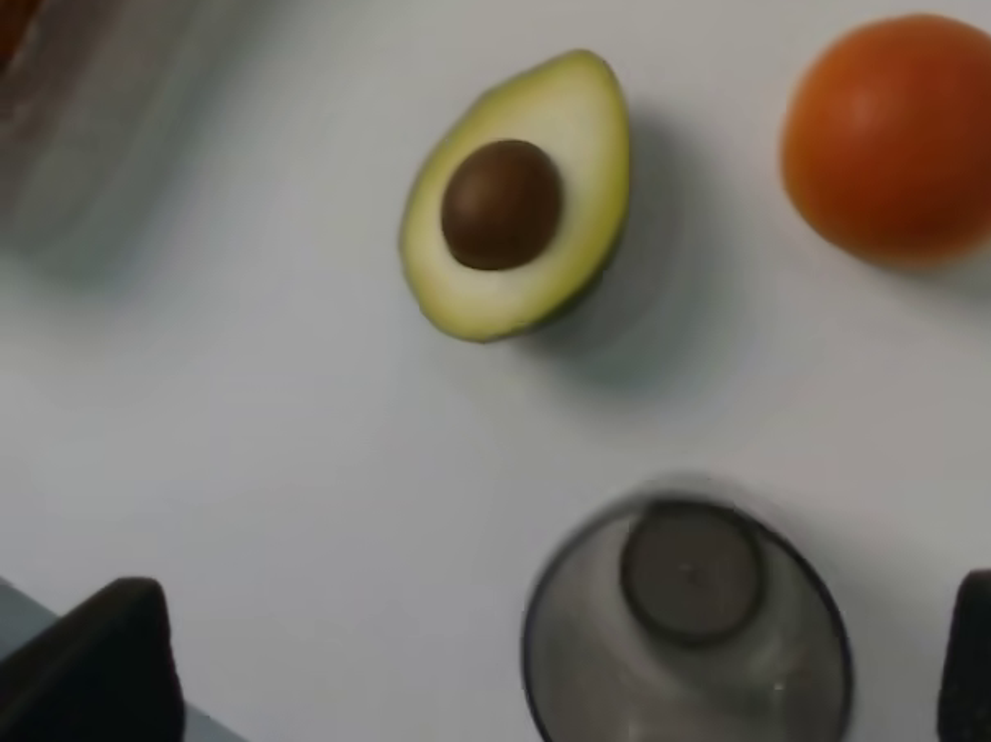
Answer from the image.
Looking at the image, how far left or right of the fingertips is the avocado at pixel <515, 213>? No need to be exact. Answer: Left by 6 millimeters.
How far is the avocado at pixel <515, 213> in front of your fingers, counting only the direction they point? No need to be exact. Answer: 166 millimeters.
